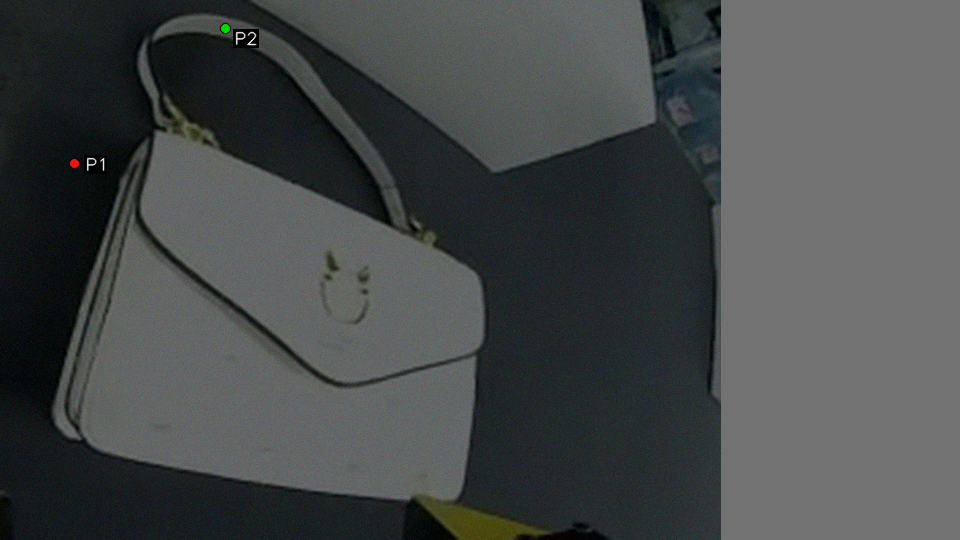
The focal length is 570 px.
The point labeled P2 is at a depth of 306 mm.
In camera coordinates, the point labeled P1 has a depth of 250 mm.
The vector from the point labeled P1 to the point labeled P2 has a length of 123 mm.
